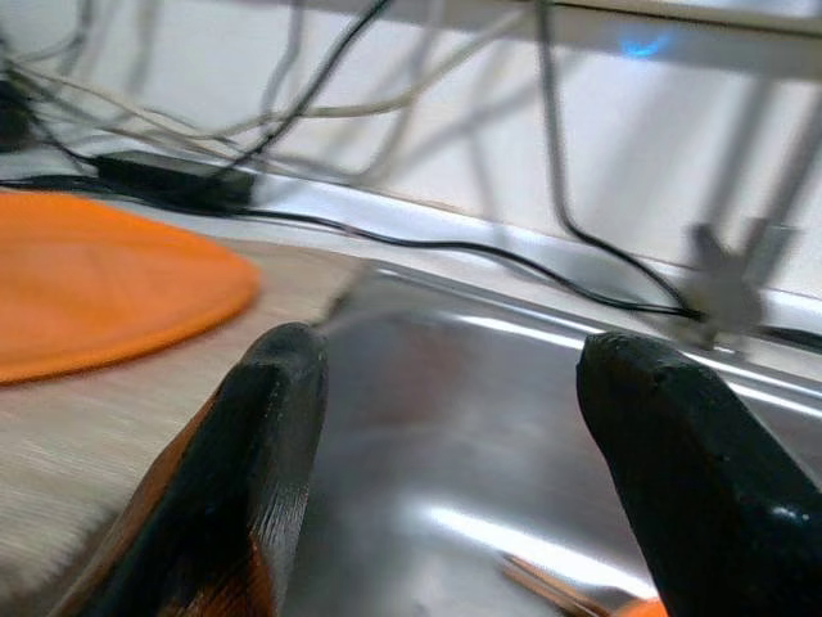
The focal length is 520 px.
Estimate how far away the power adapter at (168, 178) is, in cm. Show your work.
Physical span ≈ 14.7 cm
Opposite edges: (94, 164), (251, 195)
Span in the image = √((251 − 94)² + (195 − 164)²) = 160 px
Distance = focal length × physical span ÷ span in the image = 520 × 14.7 ÷ 160 = 47.8 cm
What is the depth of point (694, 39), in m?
0.35
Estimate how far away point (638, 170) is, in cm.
39.0
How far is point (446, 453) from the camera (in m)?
0.37
